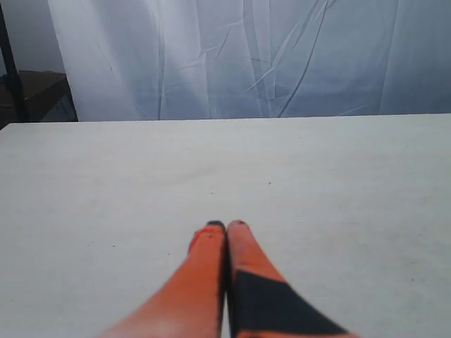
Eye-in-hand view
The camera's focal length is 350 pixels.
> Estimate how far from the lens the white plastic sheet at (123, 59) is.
30.5 inches
